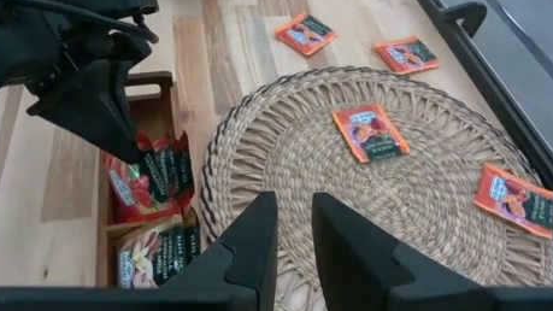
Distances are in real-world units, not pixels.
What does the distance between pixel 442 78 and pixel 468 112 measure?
0.215ft

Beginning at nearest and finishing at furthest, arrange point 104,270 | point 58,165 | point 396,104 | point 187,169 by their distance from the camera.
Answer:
point 104,270 → point 187,169 → point 58,165 → point 396,104

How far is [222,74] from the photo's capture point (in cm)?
49.4

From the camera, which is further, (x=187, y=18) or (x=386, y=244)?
(x=187, y=18)

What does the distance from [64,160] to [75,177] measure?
0.03 meters

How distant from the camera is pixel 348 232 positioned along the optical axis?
82 millimetres

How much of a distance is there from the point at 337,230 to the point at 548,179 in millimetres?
476

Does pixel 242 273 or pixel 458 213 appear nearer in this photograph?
pixel 242 273

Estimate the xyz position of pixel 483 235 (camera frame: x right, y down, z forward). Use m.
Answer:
(0.208, 0.080, 0.408)

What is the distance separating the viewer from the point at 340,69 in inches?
20.55

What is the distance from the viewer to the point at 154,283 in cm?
28.2

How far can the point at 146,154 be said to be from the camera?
339 millimetres

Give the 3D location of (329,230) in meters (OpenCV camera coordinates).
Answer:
(0.012, 0.017, 0.088)

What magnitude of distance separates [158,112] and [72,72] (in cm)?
18.0

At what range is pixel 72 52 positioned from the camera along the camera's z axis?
24.6cm

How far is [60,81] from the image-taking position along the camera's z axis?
24.5cm

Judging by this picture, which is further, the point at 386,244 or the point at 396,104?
the point at 396,104

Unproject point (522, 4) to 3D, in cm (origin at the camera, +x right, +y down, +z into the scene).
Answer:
(149.8, -92.6, 240.9)

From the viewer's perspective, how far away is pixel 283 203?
0.40 meters

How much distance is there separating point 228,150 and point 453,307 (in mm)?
389

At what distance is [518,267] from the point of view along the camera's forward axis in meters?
0.39

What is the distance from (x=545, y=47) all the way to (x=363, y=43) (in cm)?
216.8

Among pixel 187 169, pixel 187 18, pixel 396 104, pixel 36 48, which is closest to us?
pixel 36 48
